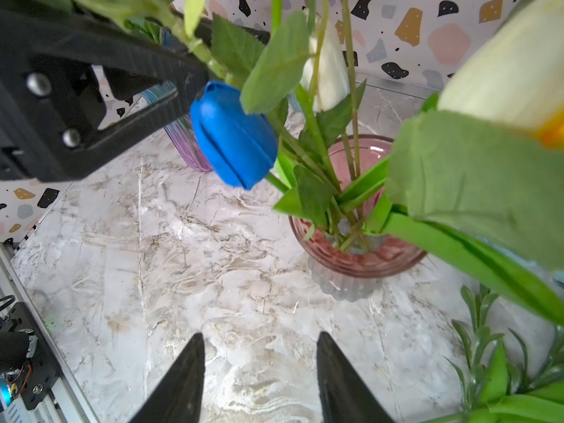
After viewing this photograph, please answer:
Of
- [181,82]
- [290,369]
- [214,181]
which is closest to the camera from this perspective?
[181,82]

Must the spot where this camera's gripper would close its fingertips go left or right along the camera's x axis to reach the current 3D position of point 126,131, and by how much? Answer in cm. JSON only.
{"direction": "left", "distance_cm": 6.3}

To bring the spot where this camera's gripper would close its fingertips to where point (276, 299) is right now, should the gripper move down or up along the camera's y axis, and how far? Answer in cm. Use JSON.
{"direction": "down", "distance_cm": 7.5}

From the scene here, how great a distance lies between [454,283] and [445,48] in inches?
13.34

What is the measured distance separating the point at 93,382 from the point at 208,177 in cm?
38.4

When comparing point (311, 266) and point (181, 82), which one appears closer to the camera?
point (181, 82)

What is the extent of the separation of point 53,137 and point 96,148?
1.5cm

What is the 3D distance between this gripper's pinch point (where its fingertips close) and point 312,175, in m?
0.098

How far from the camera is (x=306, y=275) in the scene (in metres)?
0.367

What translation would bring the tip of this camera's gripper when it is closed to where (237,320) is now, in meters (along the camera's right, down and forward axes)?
(-0.062, 0.107, 0.267)

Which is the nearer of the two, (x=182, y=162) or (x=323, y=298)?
(x=323, y=298)

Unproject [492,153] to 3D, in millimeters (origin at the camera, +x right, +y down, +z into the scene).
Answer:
(59, -15, 73)

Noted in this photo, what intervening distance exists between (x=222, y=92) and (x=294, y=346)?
0.331 m

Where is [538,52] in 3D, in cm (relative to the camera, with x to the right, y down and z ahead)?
(6.6, -3.8, 6.8)

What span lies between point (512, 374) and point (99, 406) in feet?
1.838

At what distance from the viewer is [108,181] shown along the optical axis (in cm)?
53.0

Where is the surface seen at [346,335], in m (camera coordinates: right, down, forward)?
(0.085, 0.155, 0.330)

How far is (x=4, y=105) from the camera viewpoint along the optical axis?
76 millimetres

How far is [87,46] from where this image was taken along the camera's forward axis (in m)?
0.076

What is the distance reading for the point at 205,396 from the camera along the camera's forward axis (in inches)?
13.13

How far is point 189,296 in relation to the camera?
39.1 centimetres

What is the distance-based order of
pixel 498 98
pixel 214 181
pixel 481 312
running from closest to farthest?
1. pixel 498 98
2. pixel 481 312
3. pixel 214 181

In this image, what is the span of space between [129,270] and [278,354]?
315mm

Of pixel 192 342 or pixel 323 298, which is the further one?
pixel 323 298

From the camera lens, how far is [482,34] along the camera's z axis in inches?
14.34

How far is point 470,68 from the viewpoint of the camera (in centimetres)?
8.1

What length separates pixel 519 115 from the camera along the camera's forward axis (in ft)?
0.240
